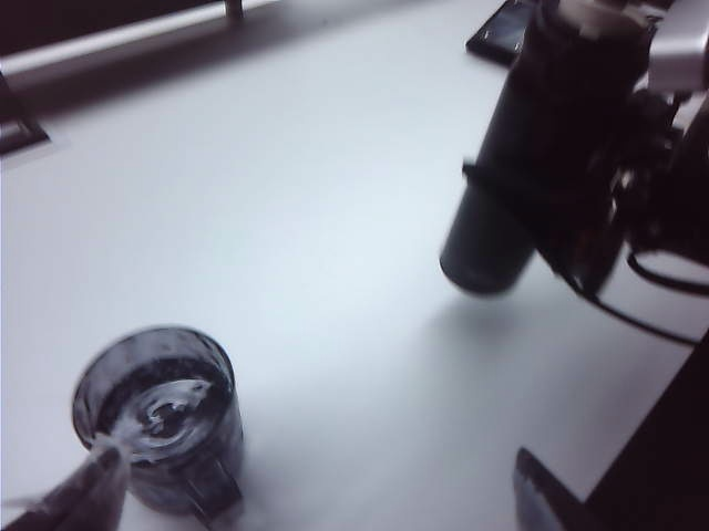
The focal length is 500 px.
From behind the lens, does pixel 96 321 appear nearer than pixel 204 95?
Yes

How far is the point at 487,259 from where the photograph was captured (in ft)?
1.099

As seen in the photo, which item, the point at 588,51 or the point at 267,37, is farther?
the point at 267,37

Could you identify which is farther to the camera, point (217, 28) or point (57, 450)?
point (217, 28)

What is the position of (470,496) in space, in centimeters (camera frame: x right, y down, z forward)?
(7.0, 15.0, 33.1)

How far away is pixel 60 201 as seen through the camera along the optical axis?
45.7 cm

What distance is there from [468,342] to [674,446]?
163mm

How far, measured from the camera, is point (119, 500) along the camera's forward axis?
0.284 feet

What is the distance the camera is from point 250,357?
377 mm

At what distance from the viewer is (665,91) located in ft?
0.740

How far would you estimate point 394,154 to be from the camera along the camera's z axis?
55.5cm

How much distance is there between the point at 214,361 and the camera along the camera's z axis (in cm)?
28.9

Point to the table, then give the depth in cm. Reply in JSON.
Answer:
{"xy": [310, 221], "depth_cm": 47.5}

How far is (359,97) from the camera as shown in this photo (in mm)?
619

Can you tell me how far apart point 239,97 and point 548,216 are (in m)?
0.439

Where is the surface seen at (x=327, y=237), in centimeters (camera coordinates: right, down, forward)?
(-3.4, -2.7, 46.4)

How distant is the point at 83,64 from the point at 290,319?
1.442 feet

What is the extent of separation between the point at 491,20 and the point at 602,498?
25.83 inches
